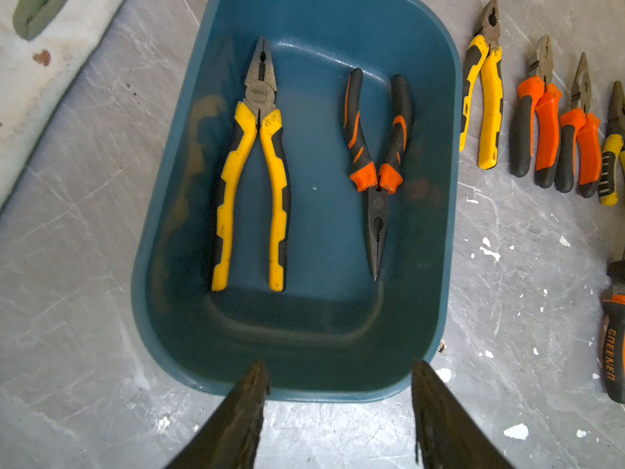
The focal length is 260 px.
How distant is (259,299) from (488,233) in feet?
0.703

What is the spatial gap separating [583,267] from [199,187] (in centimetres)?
37.0

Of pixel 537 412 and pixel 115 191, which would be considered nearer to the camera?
pixel 115 191

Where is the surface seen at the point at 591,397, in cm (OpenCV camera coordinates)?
(27.5, 15.0, 23.6)

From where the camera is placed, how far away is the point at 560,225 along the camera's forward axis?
0.252 metres

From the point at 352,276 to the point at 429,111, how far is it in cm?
13.6

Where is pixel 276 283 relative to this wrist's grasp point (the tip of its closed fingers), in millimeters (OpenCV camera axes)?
(-33, -17, 87)

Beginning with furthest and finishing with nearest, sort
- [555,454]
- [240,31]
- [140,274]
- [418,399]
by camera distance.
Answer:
[555,454]
[240,31]
[140,274]
[418,399]

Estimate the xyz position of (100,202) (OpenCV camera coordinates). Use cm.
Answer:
(-13.9, -2.0, 18.7)

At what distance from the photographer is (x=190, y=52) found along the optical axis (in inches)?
8.13

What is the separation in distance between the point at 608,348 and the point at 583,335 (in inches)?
0.98

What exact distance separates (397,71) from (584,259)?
0.881 ft

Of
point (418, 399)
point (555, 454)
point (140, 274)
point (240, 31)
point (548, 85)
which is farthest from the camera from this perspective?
point (548, 85)

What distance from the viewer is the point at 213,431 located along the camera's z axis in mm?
69

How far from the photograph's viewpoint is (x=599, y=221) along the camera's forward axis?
261 mm

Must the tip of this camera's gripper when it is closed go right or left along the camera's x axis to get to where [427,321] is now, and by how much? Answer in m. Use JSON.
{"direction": "right", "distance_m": 0.061}

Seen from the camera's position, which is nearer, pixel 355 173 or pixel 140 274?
pixel 140 274

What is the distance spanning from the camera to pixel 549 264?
24.4 centimetres

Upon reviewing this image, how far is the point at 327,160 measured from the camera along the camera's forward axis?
21.4 cm

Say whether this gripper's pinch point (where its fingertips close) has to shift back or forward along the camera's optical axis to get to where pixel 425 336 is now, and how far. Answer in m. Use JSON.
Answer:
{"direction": "forward", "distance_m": 0.056}

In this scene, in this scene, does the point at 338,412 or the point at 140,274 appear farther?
the point at 338,412

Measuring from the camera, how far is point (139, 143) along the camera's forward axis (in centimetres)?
19.4

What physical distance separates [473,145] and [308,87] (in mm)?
169

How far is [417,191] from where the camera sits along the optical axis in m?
0.190

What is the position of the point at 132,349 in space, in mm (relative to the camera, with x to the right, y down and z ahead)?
(-113, 68, 180)

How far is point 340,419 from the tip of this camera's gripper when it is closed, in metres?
0.129

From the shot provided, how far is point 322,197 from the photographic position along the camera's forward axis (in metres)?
0.209
